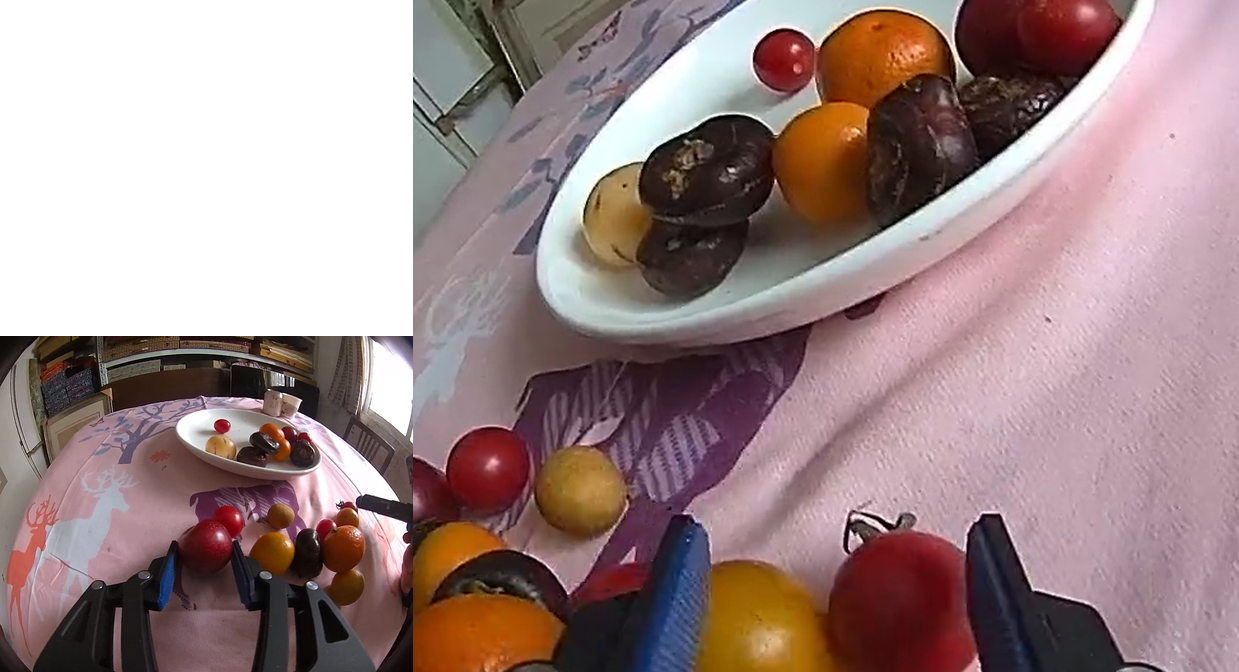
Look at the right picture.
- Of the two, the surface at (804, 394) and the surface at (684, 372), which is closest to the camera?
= surface at (804, 394)
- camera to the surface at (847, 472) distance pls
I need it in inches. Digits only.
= 7.3
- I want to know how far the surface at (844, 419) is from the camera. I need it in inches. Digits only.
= 7.9
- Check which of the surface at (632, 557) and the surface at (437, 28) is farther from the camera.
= surface at (437, 28)
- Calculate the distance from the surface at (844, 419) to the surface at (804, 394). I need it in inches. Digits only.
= 0.7
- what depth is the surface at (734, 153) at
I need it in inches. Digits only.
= 9.2
